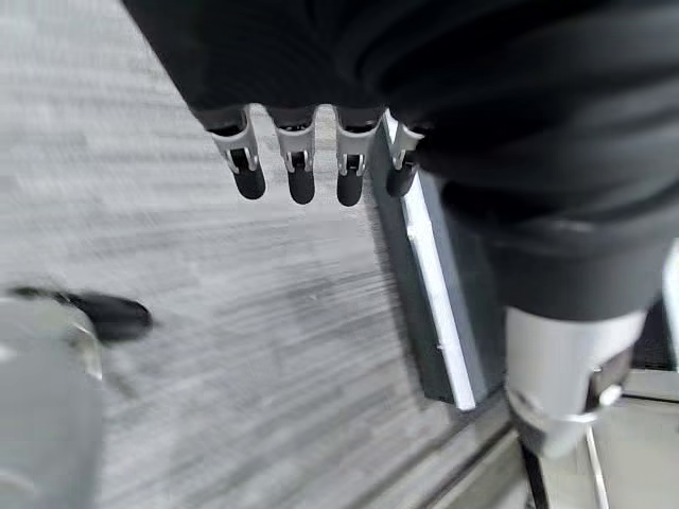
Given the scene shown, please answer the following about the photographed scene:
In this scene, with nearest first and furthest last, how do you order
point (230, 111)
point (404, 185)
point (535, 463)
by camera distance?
1. point (230, 111)
2. point (404, 185)
3. point (535, 463)

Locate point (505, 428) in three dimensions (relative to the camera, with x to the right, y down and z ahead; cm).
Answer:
(45.9, 45.2, 96.2)

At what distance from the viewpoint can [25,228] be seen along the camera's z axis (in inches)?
18.97

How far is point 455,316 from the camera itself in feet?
2.26

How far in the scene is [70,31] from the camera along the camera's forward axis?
532mm

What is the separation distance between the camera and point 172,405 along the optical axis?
54.9 centimetres

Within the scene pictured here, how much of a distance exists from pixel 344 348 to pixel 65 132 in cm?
61.4

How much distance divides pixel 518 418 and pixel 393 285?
28.22 inches

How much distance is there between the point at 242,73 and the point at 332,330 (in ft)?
2.16

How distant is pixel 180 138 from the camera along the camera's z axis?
1.971ft

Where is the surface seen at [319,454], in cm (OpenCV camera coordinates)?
(-5.3, 36.3, 66.5)

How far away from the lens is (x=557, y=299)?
62 mm

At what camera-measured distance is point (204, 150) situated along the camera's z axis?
620mm

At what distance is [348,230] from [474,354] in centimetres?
38.5

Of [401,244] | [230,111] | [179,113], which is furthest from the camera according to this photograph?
[401,244]

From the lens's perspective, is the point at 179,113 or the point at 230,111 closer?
the point at 230,111

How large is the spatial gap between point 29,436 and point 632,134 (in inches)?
13.42

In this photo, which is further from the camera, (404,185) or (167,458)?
(167,458)

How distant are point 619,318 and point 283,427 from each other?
2.172 feet

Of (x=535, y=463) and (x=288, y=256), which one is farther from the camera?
(x=535, y=463)

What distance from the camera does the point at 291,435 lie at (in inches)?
25.21

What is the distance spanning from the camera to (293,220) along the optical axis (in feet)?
2.28

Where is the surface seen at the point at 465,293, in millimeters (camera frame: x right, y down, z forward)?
(254, 43, 711)
